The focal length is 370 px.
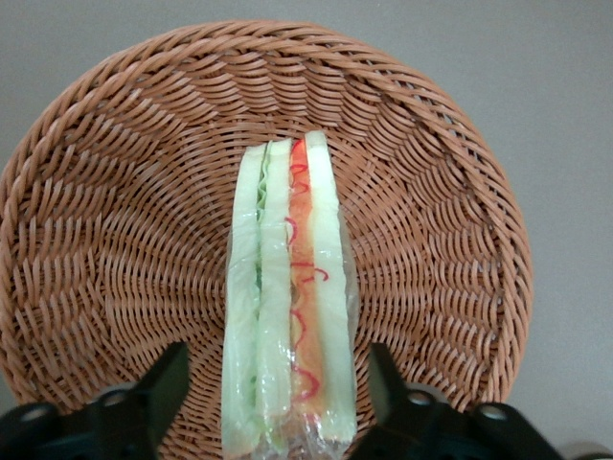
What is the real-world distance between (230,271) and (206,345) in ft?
0.356

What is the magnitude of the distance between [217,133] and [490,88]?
0.173 meters

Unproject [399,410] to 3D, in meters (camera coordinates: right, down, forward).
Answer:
(0.025, 0.049, 0.104)

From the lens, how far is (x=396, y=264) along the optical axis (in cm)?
23.5

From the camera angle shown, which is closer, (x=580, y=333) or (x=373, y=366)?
(x=373, y=366)

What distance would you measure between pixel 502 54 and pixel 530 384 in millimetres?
229

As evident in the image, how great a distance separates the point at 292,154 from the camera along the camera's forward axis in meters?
0.195

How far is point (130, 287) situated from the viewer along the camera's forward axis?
0.789 ft

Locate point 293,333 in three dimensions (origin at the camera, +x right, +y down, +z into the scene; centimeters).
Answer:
(-0.6, 3.7, 14.0)

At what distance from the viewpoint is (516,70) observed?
232 millimetres

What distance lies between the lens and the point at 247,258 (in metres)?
0.163

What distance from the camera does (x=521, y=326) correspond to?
19.7 centimetres

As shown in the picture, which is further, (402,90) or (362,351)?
(362,351)

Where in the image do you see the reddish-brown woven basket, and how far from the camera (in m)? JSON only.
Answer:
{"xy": [105, 230], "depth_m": 0.233}

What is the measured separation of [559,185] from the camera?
244mm

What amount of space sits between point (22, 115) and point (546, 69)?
33.2 cm

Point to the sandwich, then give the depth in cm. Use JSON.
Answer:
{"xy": [290, 287], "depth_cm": 15.2}

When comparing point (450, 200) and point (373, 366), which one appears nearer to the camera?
point (373, 366)

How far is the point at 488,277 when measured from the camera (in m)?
0.203
